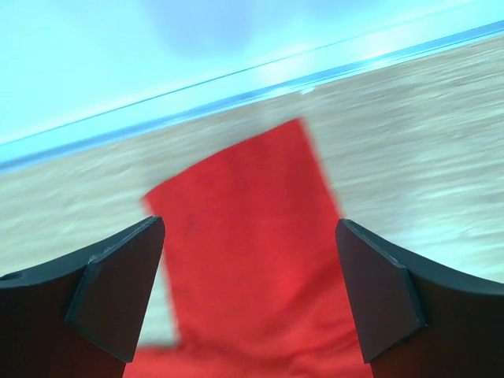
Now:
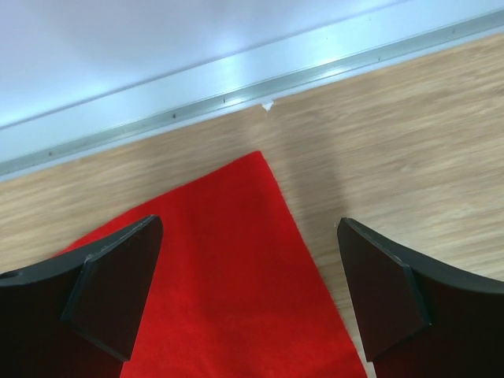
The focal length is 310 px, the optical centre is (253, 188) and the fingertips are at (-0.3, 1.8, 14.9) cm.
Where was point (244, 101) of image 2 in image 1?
[286, 89]
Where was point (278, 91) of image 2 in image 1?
[318, 81]
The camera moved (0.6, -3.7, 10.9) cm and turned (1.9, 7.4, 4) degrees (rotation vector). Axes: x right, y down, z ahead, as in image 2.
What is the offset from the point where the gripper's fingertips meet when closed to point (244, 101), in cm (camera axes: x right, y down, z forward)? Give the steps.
Match in image 1: (286, 89)
Lens distortion: small
With the camera's turn undone = (286, 89) rotated by (-1.9, -7.4, -4) degrees = (239, 100)
Shift in x = 239 - 244 = -5 px, too small to triangulate
Depth by eye ≈ 17.4 cm
Right of the camera = (x - centre x) · depth / focal length = (244 - 253) · 17.4 / 310 = -0.5 cm
Down from the camera = (y - centre y) · depth / focal length = (101 - 188) · 17.4 / 310 = -4.9 cm
From the fingertips = (right, down, depth) - fingertips = (-0.5, -4.9, 17.4) - (-0.3, 1.8, 14.9) = (-0.2, -6.7, 2.5) cm
Between the fingers? no
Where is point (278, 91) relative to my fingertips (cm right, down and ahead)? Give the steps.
Match in image 1: (318, 81)
Lens distortion: small
With the camera's turn undone = (318, 81) rotated by (-1.9, -7.4, -4) degrees = (270, 91)
Shift in x = 270 - 278 = -8 px, too small to triangulate
Depth by eye ≈ 17.4 cm
Right of the camera = (x - centre x) · depth / focal length = (278 - 253) · 17.4 / 310 = 1.4 cm
Down from the camera = (y - centre y) · depth / focal length = (91 - 188) · 17.4 / 310 = -5.4 cm
From the fingertips = (right, down, depth) - fingertips = (1.4, -5.4, 17.4) - (-0.3, 1.8, 14.9) = (1.7, -7.2, 2.5) cm
Between the fingers? no
